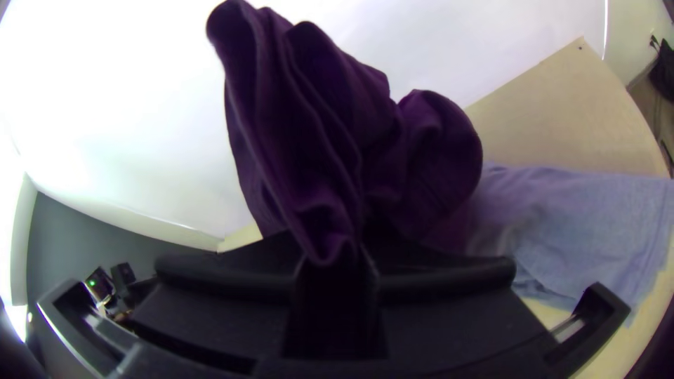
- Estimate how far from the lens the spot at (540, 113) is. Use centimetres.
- around 24.6 centimeters
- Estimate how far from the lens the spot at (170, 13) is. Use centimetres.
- around 25.7 centimeters
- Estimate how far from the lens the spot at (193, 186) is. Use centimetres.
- around 71.0 centimeters
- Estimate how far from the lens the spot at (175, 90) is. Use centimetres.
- around 38.6 centimeters
